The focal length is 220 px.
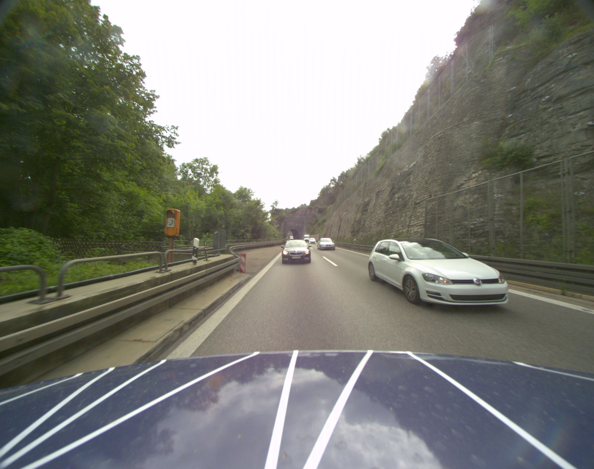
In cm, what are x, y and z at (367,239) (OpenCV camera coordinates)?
(716, 56, 2248)

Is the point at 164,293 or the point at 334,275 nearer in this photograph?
the point at 164,293

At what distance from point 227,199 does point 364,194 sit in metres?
19.8

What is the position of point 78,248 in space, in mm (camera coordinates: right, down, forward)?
(-8194, 542, 8235)

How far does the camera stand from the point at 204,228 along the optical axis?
26695mm

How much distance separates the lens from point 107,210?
8.85 meters

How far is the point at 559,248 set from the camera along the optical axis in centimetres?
759

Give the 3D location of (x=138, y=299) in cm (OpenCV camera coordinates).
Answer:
(-252, 104, 348)

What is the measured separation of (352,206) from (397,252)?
30.7 meters

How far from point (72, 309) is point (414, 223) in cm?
1705

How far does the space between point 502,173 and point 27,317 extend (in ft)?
55.4

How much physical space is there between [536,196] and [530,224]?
6.32ft

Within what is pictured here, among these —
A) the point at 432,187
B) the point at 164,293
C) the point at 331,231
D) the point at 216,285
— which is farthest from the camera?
the point at 331,231

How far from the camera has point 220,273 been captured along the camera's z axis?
6620 mm

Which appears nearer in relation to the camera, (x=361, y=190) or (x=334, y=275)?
(x=334, y=275)

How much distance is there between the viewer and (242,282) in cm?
766

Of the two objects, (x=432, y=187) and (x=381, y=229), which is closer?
(x=432, y=187)

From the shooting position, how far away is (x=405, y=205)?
17511mm

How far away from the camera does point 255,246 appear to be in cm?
3041

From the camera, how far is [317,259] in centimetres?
1617

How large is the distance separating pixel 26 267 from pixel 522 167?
60.8 ft

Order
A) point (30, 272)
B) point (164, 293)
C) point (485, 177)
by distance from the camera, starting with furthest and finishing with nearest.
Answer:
1. point (485, 177)
2. point (30, 272)
3. point (164, 293)

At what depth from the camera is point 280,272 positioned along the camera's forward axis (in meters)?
10.9
